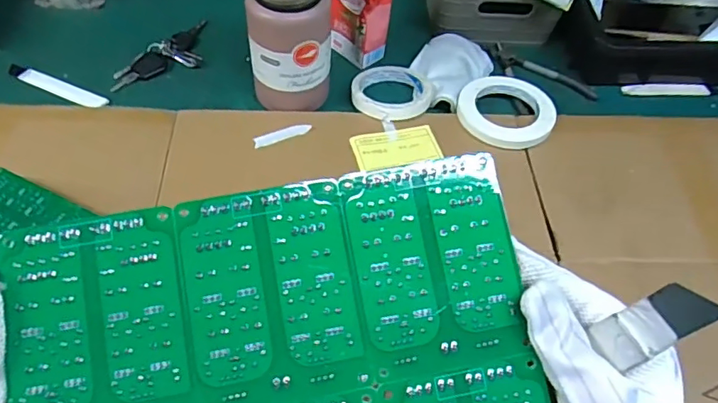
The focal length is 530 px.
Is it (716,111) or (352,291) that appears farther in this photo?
(716,111)

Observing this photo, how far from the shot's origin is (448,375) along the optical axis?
220mm

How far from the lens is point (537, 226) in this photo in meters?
0.549

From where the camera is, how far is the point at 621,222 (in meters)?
0.547

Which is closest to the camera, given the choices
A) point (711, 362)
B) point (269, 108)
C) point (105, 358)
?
point (105, 358)

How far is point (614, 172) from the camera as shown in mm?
602

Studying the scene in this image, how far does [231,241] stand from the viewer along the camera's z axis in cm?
22.4

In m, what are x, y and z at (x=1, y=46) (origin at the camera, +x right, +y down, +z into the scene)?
(-0.450, -0.195, 0.671)

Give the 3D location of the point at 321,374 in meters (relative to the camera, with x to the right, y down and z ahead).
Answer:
(-0.015, 0.070, 0.216)

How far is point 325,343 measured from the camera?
219 mm

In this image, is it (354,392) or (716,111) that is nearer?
(354,392)

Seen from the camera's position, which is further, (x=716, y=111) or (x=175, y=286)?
(x=716, y=111)

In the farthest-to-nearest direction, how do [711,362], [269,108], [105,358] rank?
[269,108] → [711,362] → [105,358]

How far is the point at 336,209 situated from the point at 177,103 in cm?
48.0

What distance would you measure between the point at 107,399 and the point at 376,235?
125mm

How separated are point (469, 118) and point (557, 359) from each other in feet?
1.415

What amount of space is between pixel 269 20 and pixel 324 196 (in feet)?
1.236

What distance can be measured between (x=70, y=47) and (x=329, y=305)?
24.99 inches

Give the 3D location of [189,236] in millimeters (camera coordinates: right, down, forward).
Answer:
(-71, 15, 222)

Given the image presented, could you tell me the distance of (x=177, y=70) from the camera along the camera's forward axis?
65.9 cm

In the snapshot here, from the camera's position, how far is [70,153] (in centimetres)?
56.7

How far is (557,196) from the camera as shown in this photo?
0.566 metres

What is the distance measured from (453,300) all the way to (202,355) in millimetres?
106
